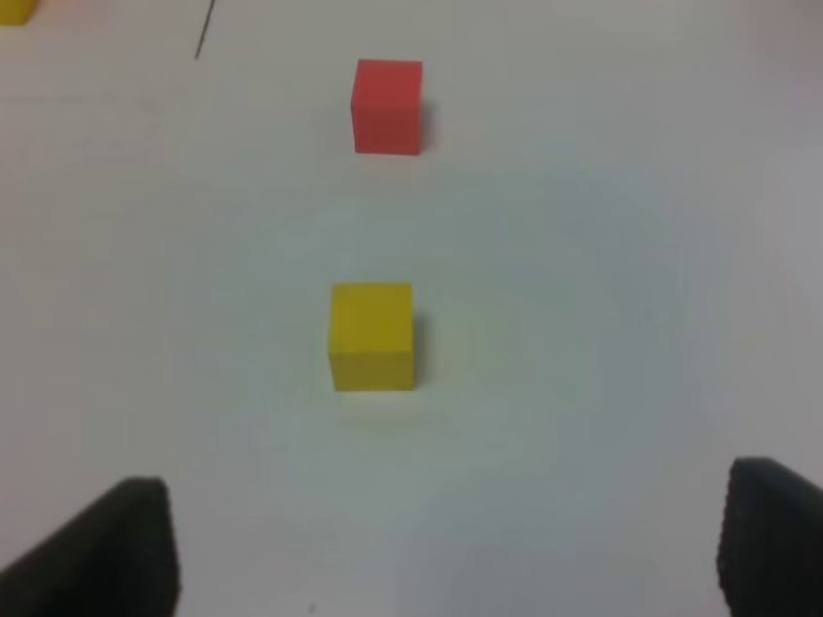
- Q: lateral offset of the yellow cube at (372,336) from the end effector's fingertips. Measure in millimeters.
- left: 15 millimeters
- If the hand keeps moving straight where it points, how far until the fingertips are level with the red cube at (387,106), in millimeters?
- approximately 363 millimeters
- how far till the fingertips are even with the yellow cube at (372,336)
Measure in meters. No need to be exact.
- approximately 0.22 meters
